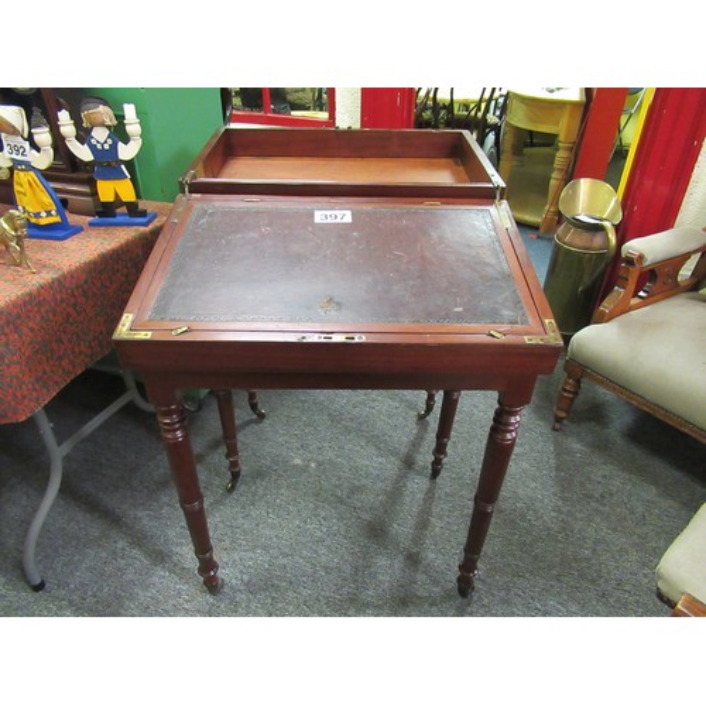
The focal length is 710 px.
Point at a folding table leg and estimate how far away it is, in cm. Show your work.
Location: (57, 470)
Endpoints: (26, 578), (124, 372)
Apparent span = sqrt((124 - 26)^2 + (578 - 372)^2) = 228 px
True span: about 44.8 cm
Distance = focal length * true span / apparent span = 710 * 44.8 / 228 = 139.5 cm
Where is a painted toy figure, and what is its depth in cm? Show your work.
Location: (108, 160)
Endpoints: (91, 98), (127, 223)
Apparent span = sqrt((127 - 91)^2 + (223 - 98)^2) = 130 px
True span: about 24.5 cm
Distance = focal length * true span / apparent span = 710 * 24.5 / 130 = 133.8 cm
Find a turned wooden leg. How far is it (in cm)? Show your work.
Location: (185, 480)
Endpoints: (160, 387), (215, 592)
Apparent span = sqrt((215 - 160)^2 + (592 - 387)^2) = 212 px
True span: about 34.8 cm
Distance = focal length * true span / apparent span = 710 * 34.8 / 212 = 116.5 cm
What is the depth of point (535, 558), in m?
1.449
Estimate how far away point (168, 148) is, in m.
1.531
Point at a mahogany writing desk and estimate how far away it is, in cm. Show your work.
Location: (339, 316)
Endpoints: (123, 316), (551, 316)
Apparent span = 551 - 123 = 428 px
True span: about 64.5 cm
Distance = focal length * true span / apparent span = 710 * 64.5 / 428 = 107.0 cm
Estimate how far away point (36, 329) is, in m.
1.205
